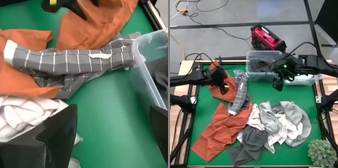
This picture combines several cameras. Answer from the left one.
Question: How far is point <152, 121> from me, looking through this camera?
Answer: roughly 9.9 cm

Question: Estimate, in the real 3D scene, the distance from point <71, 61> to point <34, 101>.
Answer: roughly 12.7 cm

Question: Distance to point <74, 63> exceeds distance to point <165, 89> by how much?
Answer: roughly 7.0 cm

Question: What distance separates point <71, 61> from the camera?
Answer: roughly 38.0 cm

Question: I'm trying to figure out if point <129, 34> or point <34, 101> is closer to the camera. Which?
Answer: point <34, 101>

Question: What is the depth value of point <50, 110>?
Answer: roughly 35.4 cm

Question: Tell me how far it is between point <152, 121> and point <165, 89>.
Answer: roughly 24.6 cm

